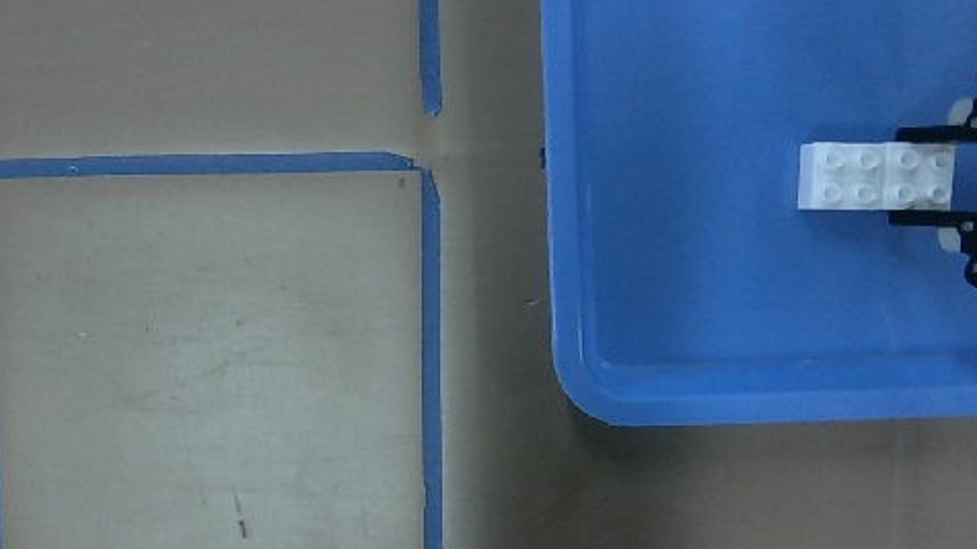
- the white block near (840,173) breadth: 3.0 centimeters
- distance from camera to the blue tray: 47.1 centimeters
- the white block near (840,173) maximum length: 6.9 centimeters
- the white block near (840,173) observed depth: 45.8 centimeters
